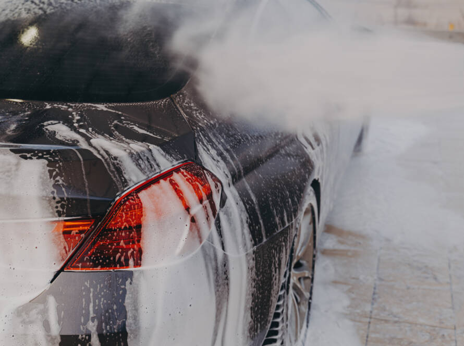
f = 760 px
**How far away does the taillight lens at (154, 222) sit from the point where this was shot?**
Somewhere near 158.8 centimeters.

